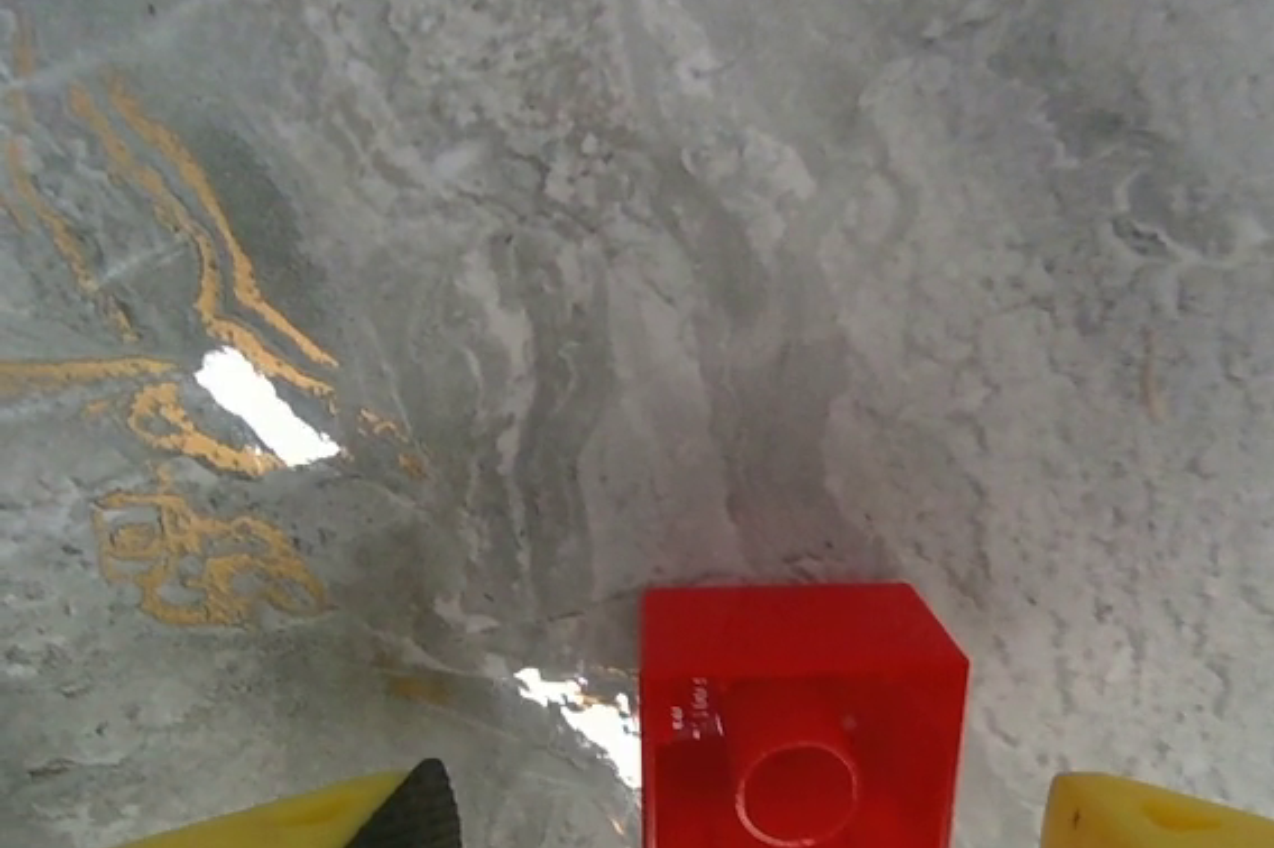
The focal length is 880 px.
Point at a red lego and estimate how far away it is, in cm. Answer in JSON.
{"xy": [799, 707], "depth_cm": 8.5}
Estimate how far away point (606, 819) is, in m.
0.113
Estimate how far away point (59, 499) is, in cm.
9.5
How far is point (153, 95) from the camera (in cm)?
8.5
